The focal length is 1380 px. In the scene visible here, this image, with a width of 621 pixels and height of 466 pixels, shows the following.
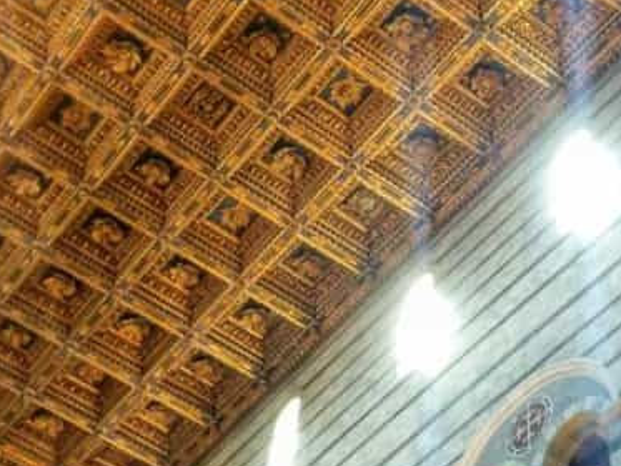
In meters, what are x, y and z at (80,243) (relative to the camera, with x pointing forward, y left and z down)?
(16.60, 2.73, 0.14)

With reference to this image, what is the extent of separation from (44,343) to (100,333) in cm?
87

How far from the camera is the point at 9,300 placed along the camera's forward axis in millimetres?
17104

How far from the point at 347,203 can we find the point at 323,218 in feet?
1.02

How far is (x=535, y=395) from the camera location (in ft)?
36.1

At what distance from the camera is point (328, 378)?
15.1 metres

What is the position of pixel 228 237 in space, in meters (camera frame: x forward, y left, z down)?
(16.19, 0.95, 0.05)

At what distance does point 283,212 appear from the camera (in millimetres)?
15515

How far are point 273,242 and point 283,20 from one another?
2753mm

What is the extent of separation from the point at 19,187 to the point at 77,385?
3.01 metres

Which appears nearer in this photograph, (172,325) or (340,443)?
(340,443)

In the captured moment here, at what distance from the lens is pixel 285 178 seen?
51.2 feet

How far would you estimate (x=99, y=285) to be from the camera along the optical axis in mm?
16693

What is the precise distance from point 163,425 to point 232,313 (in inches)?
89.7

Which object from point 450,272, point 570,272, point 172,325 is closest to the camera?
point 570,272

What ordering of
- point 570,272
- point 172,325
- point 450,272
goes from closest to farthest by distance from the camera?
point 570,272 → point 450,272 → point 172,325

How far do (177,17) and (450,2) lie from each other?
2909mm

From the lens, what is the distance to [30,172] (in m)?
16.2

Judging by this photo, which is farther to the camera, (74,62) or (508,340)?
(74,62)

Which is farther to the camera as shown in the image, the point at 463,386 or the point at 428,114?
the point at 428,114

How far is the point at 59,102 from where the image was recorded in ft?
51.5

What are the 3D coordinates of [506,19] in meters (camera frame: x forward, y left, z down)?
(13.67, -1.95, -2.11)

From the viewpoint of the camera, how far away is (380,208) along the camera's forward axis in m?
15.4
